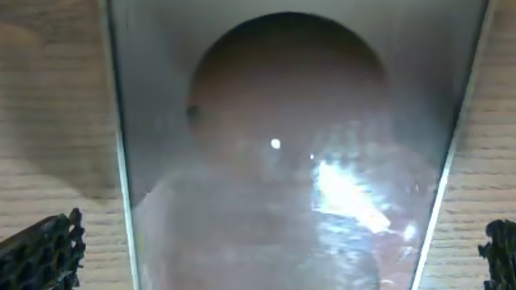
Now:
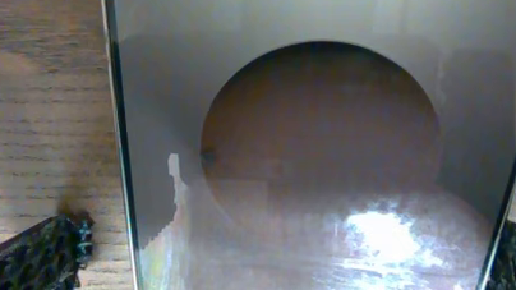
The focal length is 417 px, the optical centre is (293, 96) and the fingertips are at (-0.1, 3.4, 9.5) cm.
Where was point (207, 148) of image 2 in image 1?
[192, 107]
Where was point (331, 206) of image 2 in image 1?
[301, 157]
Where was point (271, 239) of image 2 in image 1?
[250, 188]
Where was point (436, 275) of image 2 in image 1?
[391, 216]
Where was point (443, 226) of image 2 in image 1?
[397, 174]
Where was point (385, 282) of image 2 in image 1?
[348, 224]
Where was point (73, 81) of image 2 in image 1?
[71, 50]
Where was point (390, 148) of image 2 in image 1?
[351, 106]
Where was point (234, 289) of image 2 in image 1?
[221, 233]
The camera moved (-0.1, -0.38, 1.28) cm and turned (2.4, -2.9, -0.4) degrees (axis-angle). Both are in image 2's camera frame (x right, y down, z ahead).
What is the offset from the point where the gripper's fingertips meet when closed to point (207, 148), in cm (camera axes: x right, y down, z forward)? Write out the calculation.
Match in image 1: (192, 107)
Lens distortion: small
With the camera's turn undone = (192, 107) rotated by (-2.4, 2.9, 0.4) degrees = (214, 124)
Parallax in y = 124 - 148 = -24 px
Pixels from centre = 124 - 96 = 28 px
Depth = (focal length * move down - pixels from centre * move ahead) / parallax = (417 * (-0.38) - 28 * 1.28) / (-24) = (-158.46 - 35.84) / (-24) = -194.3 / (-24) = 8.1 cm
Right of the camera = (x - centre x) * depth / focal length = (207 - 293) * 8.1 / 417 = -1.7 cm
Down from the camera = (y - centre y) * depth / focal length = (148 - 96) * 8.1 / 417 = 1.0 cm
Offset = (right, down, depth) - fingertips = (-1.7, 1.0, 8.1) - (-0.1, 3.4, 9.5) = (-1.6, -2.4, -1.4) cm
Between the fingers? no
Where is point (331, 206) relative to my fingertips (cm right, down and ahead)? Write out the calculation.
Match in image 1: (301, 157)
Lens distortion: small
With the camera's turn undone = (301, 157) rotated by (-2.4, 2.9, 0.4) degrees = (322, 175)
Parallax in y = 175 - 206 = -31 px
Pixels from centre = 175 - 96 = 79 px
Depth = (focal length * move down - pixels from centre * move ahead) / parallax = (417 * (-0.38) - 79 * 1.28) / (-31) = (-158.46 - 101.12) / (-31) = -259.58 / (-31) = 8.4 cm
Right of the camera = (x - centre x) * depth / focal length = (331 - 293) * 8.4 / 417 = 0.8 cm
Down from the camera = (y - centre y) * depth / focal length = (206 - 96) * 8.4 / 417 = 2.2 cm
Offset = (right, down, depth) - fingertips = (0.8, 2.2, 8.4) - (-0.1, 3.4, 9.5) = (0.9, -1.2, -1.1) cm
Between the fingers? maybe
